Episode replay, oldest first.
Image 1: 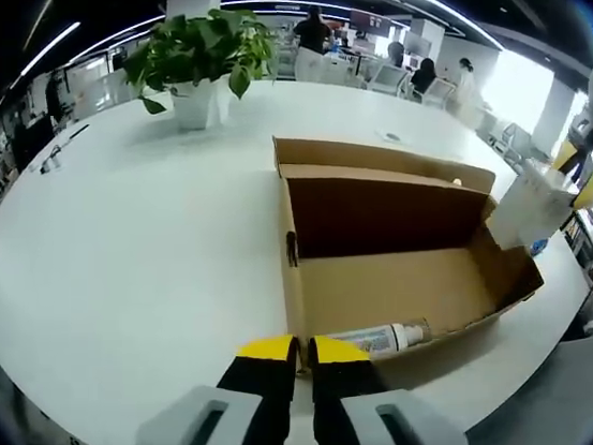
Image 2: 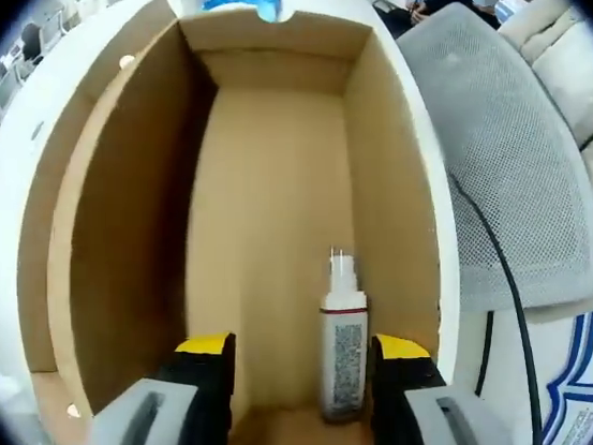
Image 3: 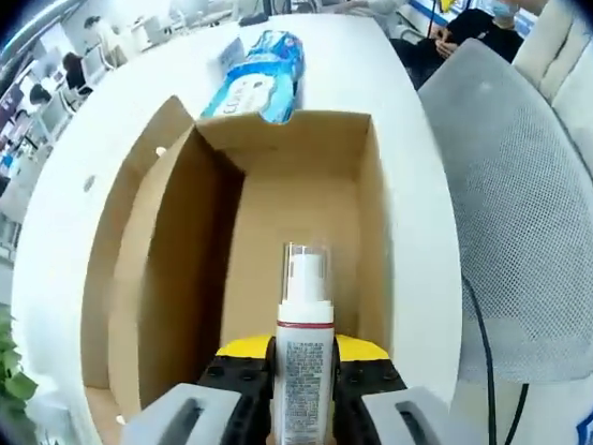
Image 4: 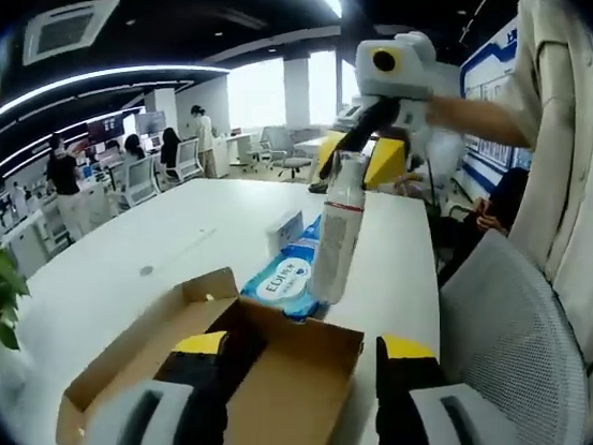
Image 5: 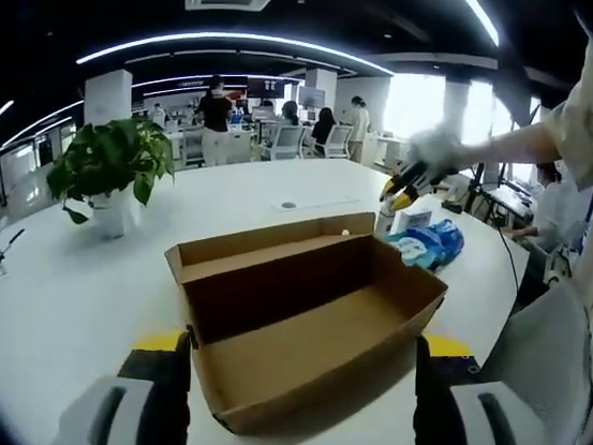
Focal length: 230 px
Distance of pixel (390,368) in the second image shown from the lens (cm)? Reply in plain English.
Roughly 7 cm from the viewpoint.
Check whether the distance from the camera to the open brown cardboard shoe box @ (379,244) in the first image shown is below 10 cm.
no
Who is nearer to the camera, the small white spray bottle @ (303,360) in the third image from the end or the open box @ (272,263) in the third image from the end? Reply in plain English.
The small white spray bottle.
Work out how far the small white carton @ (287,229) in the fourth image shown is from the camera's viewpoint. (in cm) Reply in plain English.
I'd estimate 50 cm.
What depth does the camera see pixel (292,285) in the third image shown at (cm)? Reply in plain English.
Pixel (292,285) in the third image shown sits about 11 cm away.
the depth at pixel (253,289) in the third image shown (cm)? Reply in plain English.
Looks like 21 cm.
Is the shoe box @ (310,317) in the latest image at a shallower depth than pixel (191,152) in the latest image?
yes
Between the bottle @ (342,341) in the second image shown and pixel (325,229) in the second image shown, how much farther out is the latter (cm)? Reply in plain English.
Just about 5 cm.
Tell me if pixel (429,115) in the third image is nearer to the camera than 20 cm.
no
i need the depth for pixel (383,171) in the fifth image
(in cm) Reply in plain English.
Depth: 421 cm.
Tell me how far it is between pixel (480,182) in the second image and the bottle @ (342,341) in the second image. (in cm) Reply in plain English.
Close to 23 cm.
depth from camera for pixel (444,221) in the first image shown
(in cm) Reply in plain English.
It's 26 cm away.
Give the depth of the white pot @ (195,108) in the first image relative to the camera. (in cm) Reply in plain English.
It's 43 cm away.
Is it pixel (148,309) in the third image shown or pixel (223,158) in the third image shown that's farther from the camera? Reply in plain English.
Pixel (223,158) in the third image shown, I'd say.
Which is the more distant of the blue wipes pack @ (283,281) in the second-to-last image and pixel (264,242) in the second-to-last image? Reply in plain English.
The farther one is pixel (264,242) in the second-to-last image.
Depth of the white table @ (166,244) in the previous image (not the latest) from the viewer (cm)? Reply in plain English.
Estimated at 56 cm.
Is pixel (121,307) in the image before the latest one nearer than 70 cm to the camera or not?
yes
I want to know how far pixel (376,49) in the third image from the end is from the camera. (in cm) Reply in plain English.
Estimated at 37 cm.
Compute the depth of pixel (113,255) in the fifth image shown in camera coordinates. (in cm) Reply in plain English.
The camera is 38 cm from pixel (113,255) in the fifth image shown.
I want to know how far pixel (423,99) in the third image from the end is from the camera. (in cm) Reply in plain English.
Pixel (423,99) in the third image from the end sits about 30 cm away.
